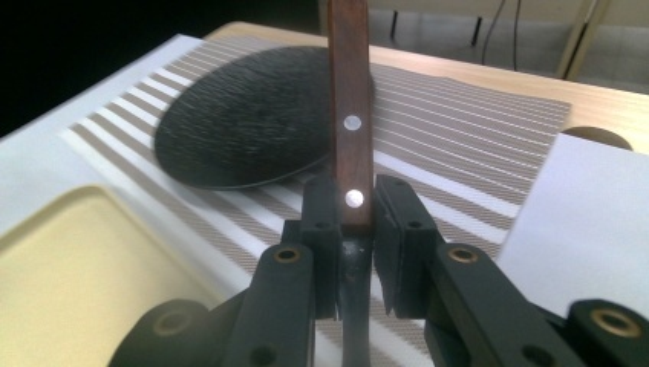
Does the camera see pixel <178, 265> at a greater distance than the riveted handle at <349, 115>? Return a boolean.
True

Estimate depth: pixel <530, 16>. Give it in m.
1.144 metres

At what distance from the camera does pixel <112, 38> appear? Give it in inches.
27.2 inches

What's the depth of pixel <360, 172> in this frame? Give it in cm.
8.9 centimetres

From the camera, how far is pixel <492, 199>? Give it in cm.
21.9 centimetres

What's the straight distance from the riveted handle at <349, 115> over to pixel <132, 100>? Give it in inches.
15.6 inches

